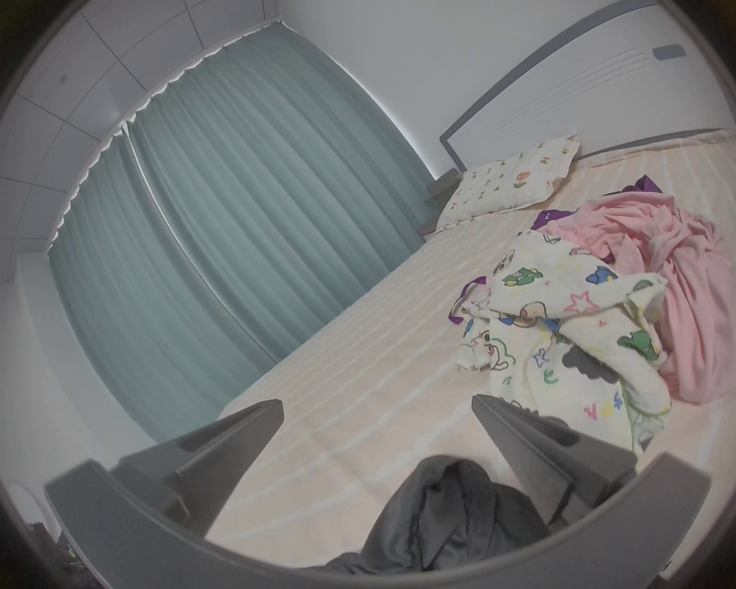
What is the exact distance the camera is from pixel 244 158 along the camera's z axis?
43.02 inches

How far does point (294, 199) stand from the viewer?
47.80 inches

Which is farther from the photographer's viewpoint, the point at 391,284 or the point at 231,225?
the point at 231,225

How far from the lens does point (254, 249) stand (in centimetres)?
119.3

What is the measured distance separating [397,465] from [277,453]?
29.1 cm

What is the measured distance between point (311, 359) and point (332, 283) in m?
0.69

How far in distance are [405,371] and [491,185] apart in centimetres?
80.8

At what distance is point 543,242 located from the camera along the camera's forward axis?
21.5cm

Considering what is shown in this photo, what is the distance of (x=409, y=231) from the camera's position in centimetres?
142.5

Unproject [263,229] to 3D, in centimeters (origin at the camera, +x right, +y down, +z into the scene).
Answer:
(-65.5, -40.9, 119.1)

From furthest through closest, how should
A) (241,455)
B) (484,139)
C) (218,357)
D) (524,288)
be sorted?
(218,357), (484,139), (524,288), (241,455)

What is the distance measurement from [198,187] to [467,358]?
5.537 feet

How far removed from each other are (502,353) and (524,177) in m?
0.66

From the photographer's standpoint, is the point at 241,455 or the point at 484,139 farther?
the point at 484,139

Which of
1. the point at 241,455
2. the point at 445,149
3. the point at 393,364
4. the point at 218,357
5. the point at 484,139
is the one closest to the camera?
the point at 241,455

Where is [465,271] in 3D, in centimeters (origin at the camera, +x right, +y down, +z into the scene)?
(24.4, -5.9, 49.0)

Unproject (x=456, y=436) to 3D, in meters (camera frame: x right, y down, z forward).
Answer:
(0.093, 0.149, 0.180)

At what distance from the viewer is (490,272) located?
403mm

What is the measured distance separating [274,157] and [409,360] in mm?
1454

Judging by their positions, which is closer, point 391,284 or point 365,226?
point 391,284

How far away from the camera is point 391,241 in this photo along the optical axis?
1386 mm

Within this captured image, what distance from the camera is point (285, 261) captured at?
1.25 m

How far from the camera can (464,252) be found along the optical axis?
593mm
